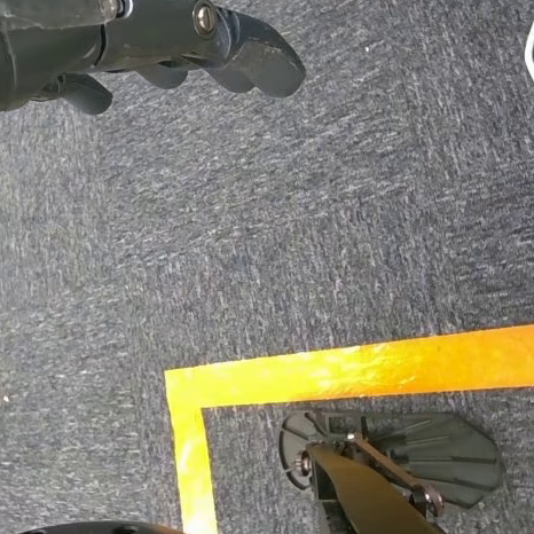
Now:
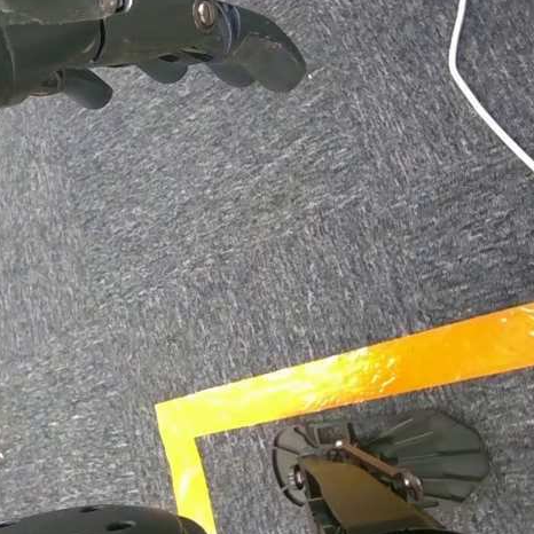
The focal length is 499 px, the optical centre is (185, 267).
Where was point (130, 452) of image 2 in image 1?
[134, 413]
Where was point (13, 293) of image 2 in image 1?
[30, 242]
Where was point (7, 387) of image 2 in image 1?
[17, 334]
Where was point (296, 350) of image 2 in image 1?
[316, 335]
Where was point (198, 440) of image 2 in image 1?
[205, 411]
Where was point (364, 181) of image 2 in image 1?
[412, 170]
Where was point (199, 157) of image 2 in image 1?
[237, 123]
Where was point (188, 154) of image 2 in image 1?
[225, 118]
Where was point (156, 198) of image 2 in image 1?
[187, 161]
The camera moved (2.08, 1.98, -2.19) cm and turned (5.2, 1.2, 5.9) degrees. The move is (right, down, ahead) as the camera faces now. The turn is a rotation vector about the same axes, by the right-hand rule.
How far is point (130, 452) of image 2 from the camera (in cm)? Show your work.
Match in image 1: (134, 413)
Lens distortion: small
With the camera's turn undone = (134, 413) rotated by (-5.2, -1.2, -5.9) degrees = (140, 469)
Shift in y = 469 - 452 = 17 px
Pixels from centre = 469 - 267 = 202 px
Depth = (focal length * move down - pixels from centre * move ahead) / shift = (499 * 1.98 - 202 * (-2.19)) / 17 = (988.02 - (-442.38)) / 17 = 1430.4 / 17 = 84.1 cm
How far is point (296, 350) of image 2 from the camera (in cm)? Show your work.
Match in image 1: (316, 335)
Lens distortion: small
With the camera's turn undone = (316, 335) rotated by (-5.2, -1.2, -5.9) degrees = (316, 368)
Shift in x = 316 - 296 = 20 px
Pixels from centre = 316 - 185 = 131 px
Depth = (focal length * move right - pixels from centre * move ahead) / shift = (499 * 2.08 - 131 * (-2.19)) / 20 = (1037.92 - (-286.89)) / 20 = 1324.81 / 20 = 66.2 cm
